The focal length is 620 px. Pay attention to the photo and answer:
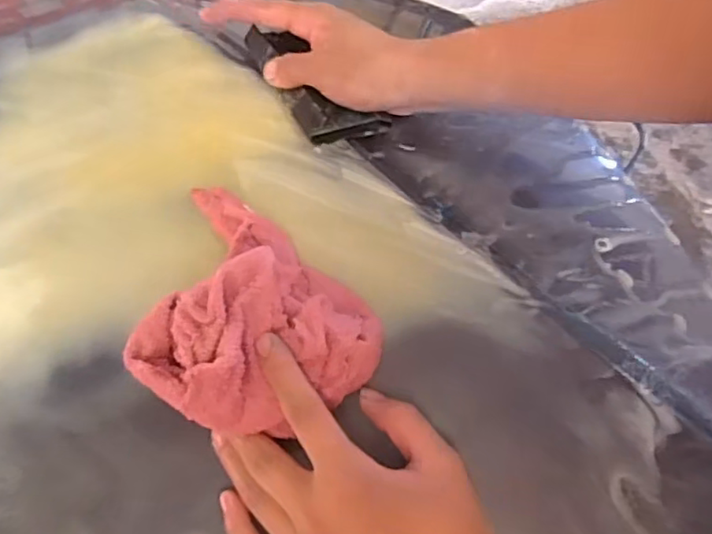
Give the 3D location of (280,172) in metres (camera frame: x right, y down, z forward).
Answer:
(-0.056, -0.071, 0.463)

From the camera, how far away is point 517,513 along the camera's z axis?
1.129ft

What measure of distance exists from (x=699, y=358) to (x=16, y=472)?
0.438 metres

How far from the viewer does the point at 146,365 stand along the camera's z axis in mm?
344

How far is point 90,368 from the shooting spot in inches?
15.44

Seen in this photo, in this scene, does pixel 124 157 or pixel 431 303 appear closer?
pixel 431 303

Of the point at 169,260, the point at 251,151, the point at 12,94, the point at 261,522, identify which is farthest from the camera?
the point at 12,94

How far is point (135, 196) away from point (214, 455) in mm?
206

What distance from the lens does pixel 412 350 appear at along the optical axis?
0.388 metres

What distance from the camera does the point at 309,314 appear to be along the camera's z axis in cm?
35.1

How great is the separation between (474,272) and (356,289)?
0.079 m

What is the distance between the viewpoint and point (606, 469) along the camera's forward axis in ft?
1.174

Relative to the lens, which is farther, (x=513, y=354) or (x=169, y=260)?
(x=169, y=260)

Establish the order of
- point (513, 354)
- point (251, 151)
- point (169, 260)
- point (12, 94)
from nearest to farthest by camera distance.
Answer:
point (513, 354) → point (169, 260) → point (251, 151) → point (12, 94)

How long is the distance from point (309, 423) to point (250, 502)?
0.189 feet

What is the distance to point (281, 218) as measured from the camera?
1.450 feet

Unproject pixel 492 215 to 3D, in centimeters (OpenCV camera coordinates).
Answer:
(10.1, -3.8, 45.7)

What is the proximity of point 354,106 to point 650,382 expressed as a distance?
28.1cm

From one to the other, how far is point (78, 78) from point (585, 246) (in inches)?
17.47

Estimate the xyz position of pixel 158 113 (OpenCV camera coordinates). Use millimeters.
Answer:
(-161, -125, 505)

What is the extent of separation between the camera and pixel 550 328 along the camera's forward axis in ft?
1.294

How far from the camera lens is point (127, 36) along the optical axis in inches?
22.19

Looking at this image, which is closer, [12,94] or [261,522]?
[261,522]
